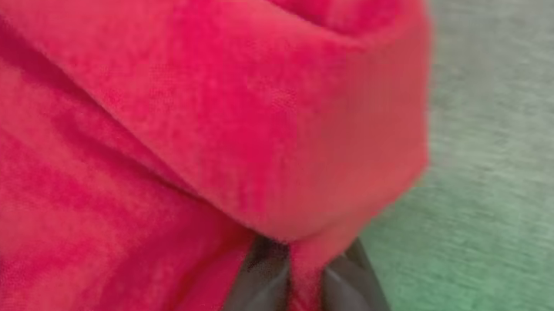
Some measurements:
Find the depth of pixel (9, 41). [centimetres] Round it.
approximately 10 centimetres
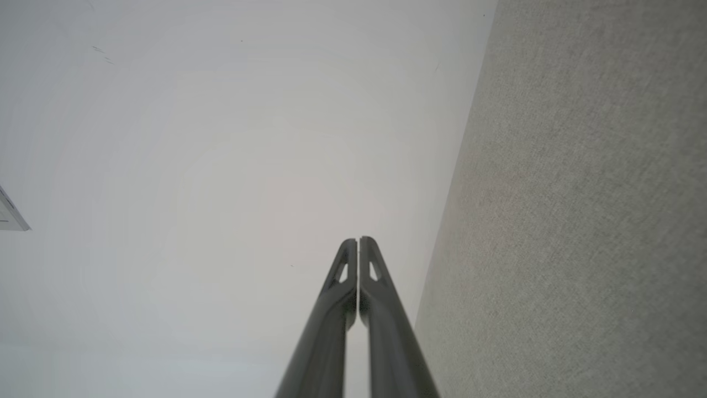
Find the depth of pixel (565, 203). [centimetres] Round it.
approximately 18 centimetres
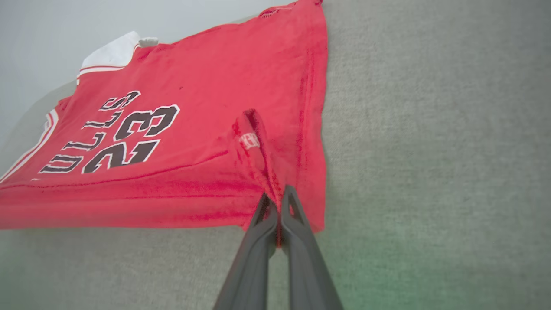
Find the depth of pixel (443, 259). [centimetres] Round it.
approximately 11 centimetres
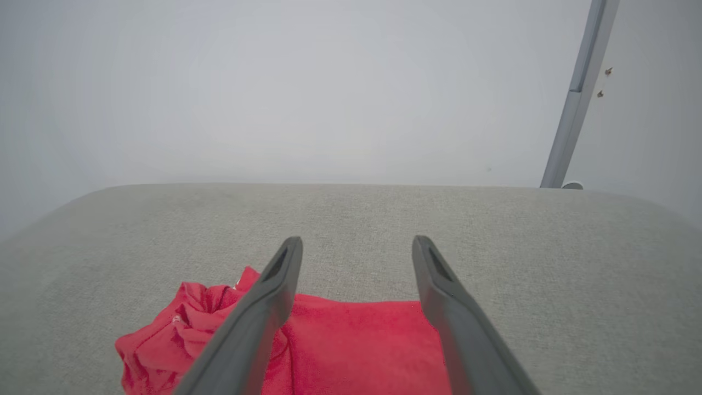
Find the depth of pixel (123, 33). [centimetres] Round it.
approximately 51 centimetres
